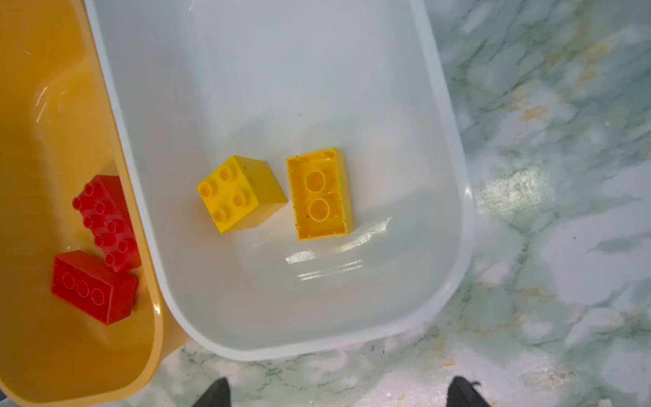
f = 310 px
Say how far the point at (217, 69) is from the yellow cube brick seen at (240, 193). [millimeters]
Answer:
I get 100mm.
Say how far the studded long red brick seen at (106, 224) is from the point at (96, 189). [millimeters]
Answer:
I get 25mm.
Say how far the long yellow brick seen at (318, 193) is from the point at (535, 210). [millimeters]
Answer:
I get 123mm.
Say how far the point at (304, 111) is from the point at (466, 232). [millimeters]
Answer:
I get 129mm.
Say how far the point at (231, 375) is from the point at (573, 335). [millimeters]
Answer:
I get 229mm.
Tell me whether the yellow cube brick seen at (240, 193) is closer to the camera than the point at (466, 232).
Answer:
no
